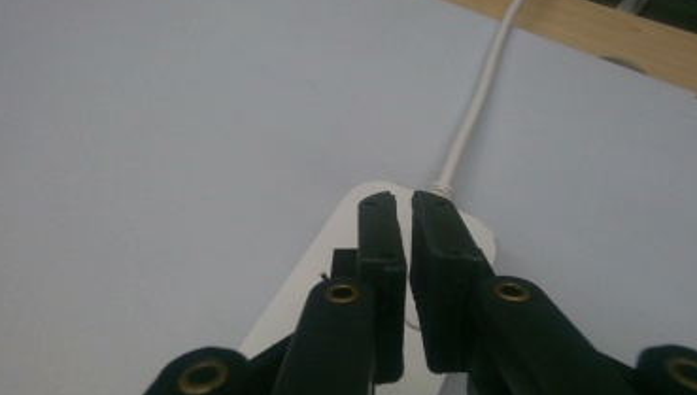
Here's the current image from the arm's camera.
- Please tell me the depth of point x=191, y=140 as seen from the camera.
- 0.244 meters
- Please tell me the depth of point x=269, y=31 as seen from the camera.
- 0.302 meters
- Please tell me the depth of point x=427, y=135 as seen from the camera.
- 0.236 meters
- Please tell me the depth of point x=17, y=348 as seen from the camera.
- 0.179 meters
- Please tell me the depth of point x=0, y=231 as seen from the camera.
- 0.214 meters
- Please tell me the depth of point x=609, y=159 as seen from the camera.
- 0.218 meters
